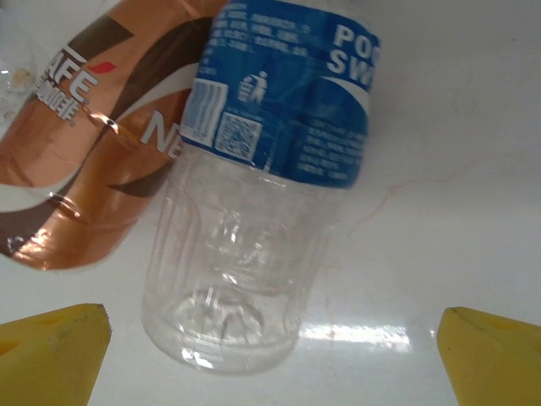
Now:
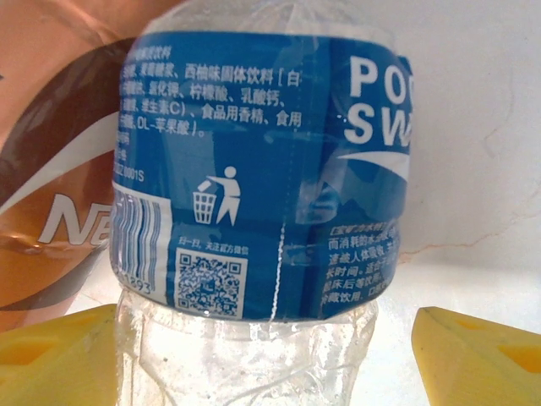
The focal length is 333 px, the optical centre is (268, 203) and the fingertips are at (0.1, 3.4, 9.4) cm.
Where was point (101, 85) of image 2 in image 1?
[188, 45]
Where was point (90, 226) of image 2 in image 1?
[170, 140]
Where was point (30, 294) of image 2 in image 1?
[129, 181]
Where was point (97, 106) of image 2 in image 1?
[185, 57]
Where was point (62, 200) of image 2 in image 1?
[157, 115]
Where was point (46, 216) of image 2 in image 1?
[147, 123]
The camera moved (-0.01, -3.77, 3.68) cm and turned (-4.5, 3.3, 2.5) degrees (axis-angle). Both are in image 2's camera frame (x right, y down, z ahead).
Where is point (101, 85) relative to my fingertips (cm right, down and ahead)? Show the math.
Match in image 1: (188, 45)
Lens distortion: small
Without the rotation = (188, 45) rotated by (4.5, -3.3, -2.5) degrees = (156, 13)
Parallax in y = 13 - 85 = -72 px
Pixels from centre = 13 - 203 = -190 px
Depth = (focal length × move down - pixels from centre × move ahead) / parallax = (333 × (-3.77) - (-190) × 3.68) / (-72) = (-1255.41 - (-699.2)) / (-72) = -556.21 / (-72) = 7.7 cm
Right of the camera = (x - centre x) × depth / focal length = (101 - 268) × 7.7 / 333 = -3.9 cm
Down from the camera = (y - centre y) × depth / focal length = (85 - 203) × 7.7 / 333 = -2.7 cm
From the fingertips = (right, down, depth) - fingertips = (-3.9, -2.7, 7.7) - (0.1, 3.4, 9.4) = (-4.0, -6.1, -1.7) cm
Between the fingers? no
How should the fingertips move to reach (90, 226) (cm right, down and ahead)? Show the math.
Match in image 1: (170, 140)
Lens distortion: small
Without the rotation = (170, 140) rotated by (4.5, -3.3, -2.5) degrees = (143, 116)
Parallax in y = 116 - 226 = -110 px
Pixels from centre = 116 - 203 = -87 px
Depth = (focal length × move down - pixels from centre × move ahead) / parallax = (333 × (-3.77) - (-87) × 3.68) / (-110) = (-1255.41 - (-320.16)) / (-110) = -935.25 / (-110) = 8.5 cm
Right of the camera = (x - centre x) × depth / focal length = (90 - 268) × 8.5 / 333 = -4.5 cm
Down from the camera = (y - centre y) × depth / focal length = (226 - 203) × 8.5 / 333 = 0.6 cm
From the fingertips = (right, down, depth) - fingertips = (-4.5, 0.6, 8.5) - (0.1, 3.4, 9.4) = (-4.6, -2.8, -0.9) cm
Between the fingers? no
